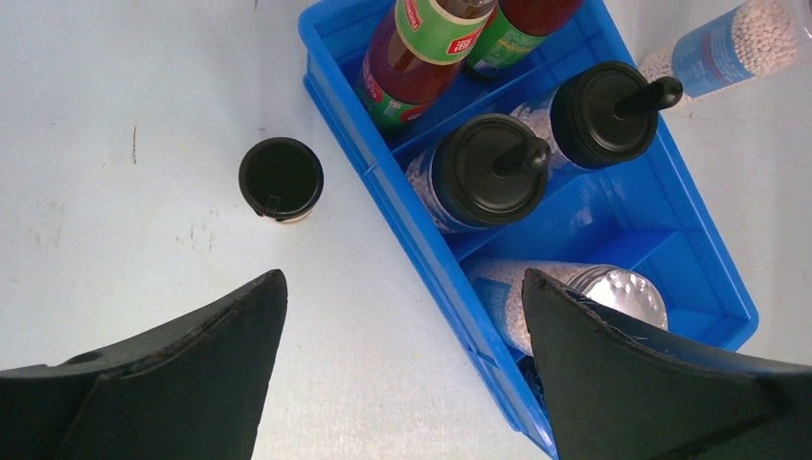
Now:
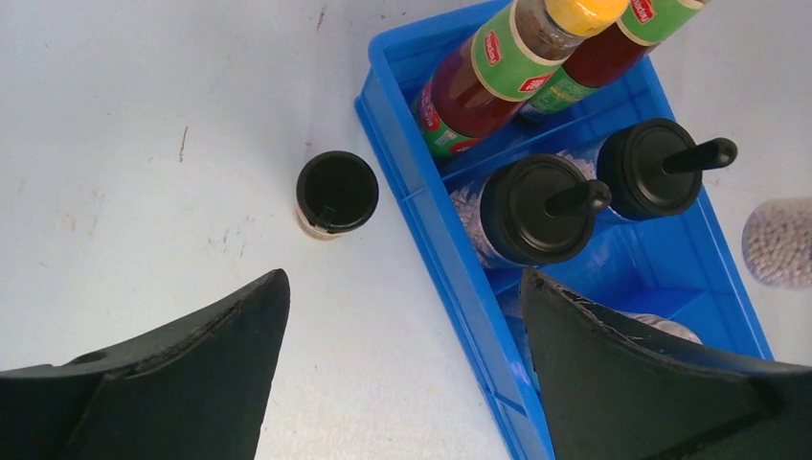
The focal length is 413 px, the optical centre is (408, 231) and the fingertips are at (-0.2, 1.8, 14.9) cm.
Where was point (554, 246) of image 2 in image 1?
[508, 207]
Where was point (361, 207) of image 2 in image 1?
[306, 191]
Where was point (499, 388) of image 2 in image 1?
[480, 347]
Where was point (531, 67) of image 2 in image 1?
[453, 28]
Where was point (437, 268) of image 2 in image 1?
[405, 238]
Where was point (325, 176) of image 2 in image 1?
[265, 165]
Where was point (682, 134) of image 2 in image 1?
[633, 75]
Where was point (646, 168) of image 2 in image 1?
[598, 115]
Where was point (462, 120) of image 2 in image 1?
[402, 89]
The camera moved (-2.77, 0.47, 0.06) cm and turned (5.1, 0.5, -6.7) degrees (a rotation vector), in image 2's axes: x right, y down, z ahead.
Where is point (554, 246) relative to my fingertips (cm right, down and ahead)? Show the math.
Same point in image 1: (508, 207)
Lens distortion: small
With the camera's turn undone = (508, 207) rotated by (-5.1, -0.5, 6.7) degrees = (504, 255)
Disparity in x = 504 - 554 = -50 px
Pixels from centre = 504 - 408 = 96 px
Depth = (focal length · move right - pixels from centre · move ahead) / disparity = (413 · (-2.77) - 96 · 0.06) / (-50) = (-1144.01 - 5.76) / (-50) = -1149.77 / (-50) = 23.0 cm
Right of the camera = (x - centre x) · depth / focal length = (554 - 408) · 23.0 / 413 = 8.1 cm
Down from the camera = (y - centre y) · depth / focal length = (246 - 231) · 23.0 / 413 = 0.8 cm
Offset = (right, down, depth) - fingertips = (8.1, 0.8, 23.0) - (-0.2, 1.8, 14.9) = (8.3, -1.0, 8.1) cm
Would closing now pinch that exact spot? no
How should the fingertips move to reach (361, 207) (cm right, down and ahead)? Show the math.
Same point in image 1: (306, 191)
Lens distortion: small
With the camera's turn undone = (306, 191) rotated by (-5.1, -0.5, 6.7) degrees = (306, 216)
Disparity in x = 306 - 361 = -55 px
Pixels from centre = 306 - 408 = -102 px
Depth = (focal length · move right - pixels from centre · move ahead) / disparity = (413 · (-2.77) - (-102) · 0.06) / (-55) = (-1144.01 - (-6.12)) / (-55) = -1137.89 / (-55) = 20.7 cm
Right of the camera = (x - centre x) · depth / focal length = (361 - 408) · 20.7 / 413 = -2.4 cm
Down from the camera = (y - centre y) · depth / focal length = (207 - 231) · 20.7 / 413 = -1.2 cm
Offset = (right, down, depth) - fingertips = (-2.4, -1.2, 20.7) - (-0.2, 1.8, 14.9) = (-2.2, -3.0, 5.8) cm
Would closing now pinch that exact spot? no
